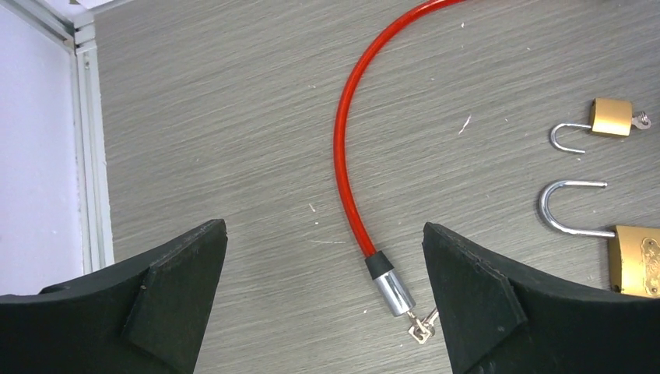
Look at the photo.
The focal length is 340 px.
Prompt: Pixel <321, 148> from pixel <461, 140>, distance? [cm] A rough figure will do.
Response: 15 centimetres

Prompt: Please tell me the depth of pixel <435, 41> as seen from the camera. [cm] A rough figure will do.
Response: 39 centimetres

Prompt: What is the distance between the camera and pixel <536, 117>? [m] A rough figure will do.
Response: 0.35 metres

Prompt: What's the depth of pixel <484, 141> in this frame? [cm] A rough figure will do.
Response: 35 centimetres

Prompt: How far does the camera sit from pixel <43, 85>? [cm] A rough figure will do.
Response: 45 centimetres

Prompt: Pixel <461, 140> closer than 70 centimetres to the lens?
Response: Yes

